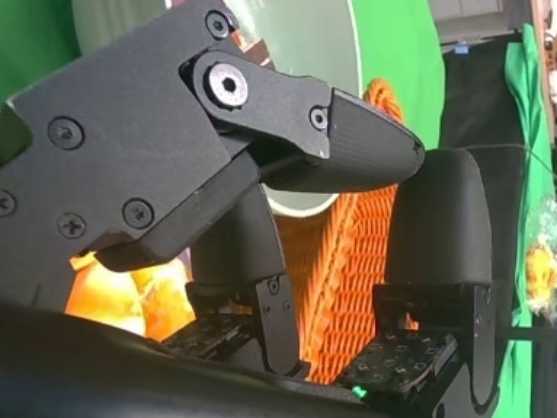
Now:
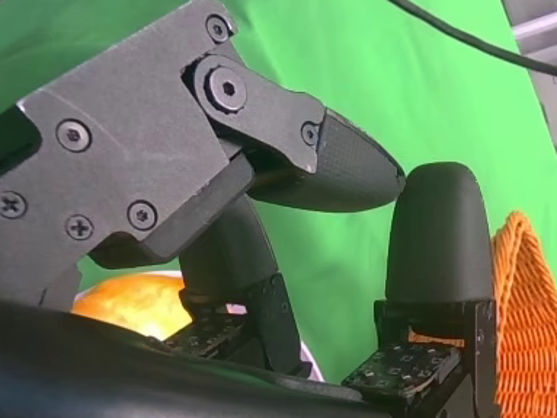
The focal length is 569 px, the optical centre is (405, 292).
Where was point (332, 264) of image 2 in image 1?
hidden
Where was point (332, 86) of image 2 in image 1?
out of view
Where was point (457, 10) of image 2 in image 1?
out of view
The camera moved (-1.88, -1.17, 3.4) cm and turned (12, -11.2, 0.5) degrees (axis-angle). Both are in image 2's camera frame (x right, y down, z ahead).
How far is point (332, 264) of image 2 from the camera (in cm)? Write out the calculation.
In image 1: hidden, so can't triangulate
Depth by eye ≈ 37.2 cm
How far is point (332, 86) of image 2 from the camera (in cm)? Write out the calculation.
In image 1: out of view, so can't triangulate
Depth by eye ≈ 39.9 cm
